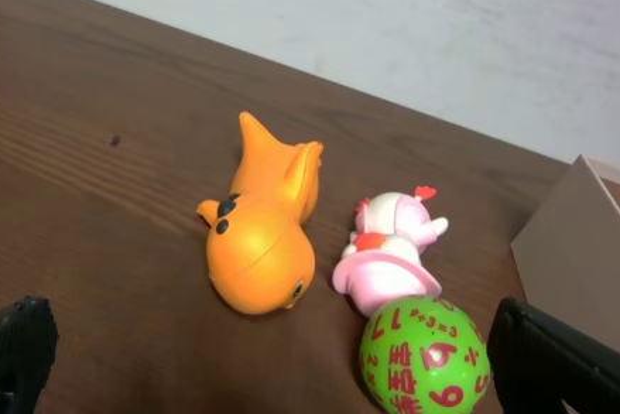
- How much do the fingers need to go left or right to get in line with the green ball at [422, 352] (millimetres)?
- Best guess: 77mm right.
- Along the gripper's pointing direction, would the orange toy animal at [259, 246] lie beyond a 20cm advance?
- no
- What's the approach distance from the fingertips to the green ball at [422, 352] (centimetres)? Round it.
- The green ball at [422, 352]: 9cm.
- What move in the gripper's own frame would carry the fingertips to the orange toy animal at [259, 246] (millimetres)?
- Move the gripper 3mm left, 81mm down and 136mm forward.
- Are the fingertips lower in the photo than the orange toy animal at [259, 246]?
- Yes.
